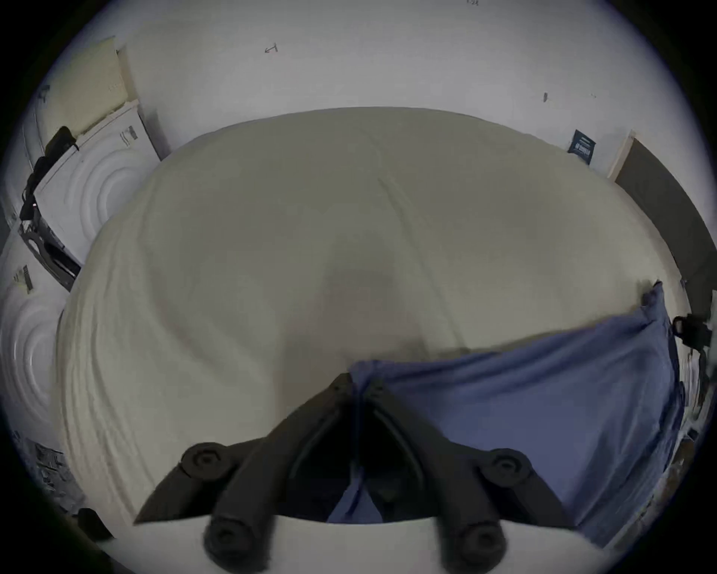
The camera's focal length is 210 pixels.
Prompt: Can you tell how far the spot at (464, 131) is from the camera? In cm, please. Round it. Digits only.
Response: 36

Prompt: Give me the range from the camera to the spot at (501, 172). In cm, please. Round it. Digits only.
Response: 24

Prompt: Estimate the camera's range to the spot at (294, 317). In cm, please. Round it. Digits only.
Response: 14

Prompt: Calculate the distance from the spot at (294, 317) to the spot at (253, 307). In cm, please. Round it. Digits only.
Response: 3

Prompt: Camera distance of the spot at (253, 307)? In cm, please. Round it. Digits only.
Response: 14

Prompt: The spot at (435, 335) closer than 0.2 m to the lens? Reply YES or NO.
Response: YES

